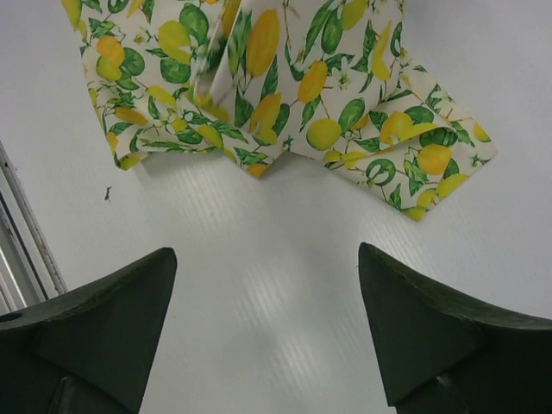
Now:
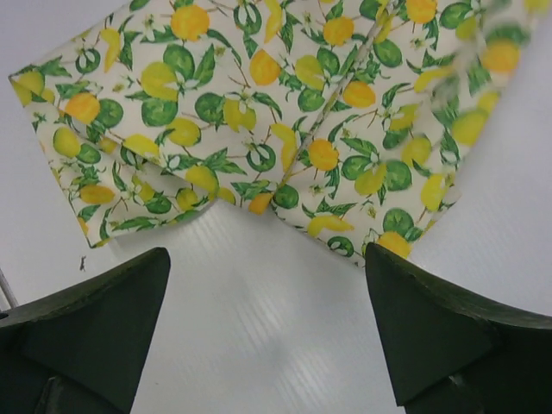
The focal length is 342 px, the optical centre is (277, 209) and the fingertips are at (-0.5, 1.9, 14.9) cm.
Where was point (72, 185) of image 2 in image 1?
[108, 103]
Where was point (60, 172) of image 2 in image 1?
[98, 92]
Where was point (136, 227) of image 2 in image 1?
[166, 148]
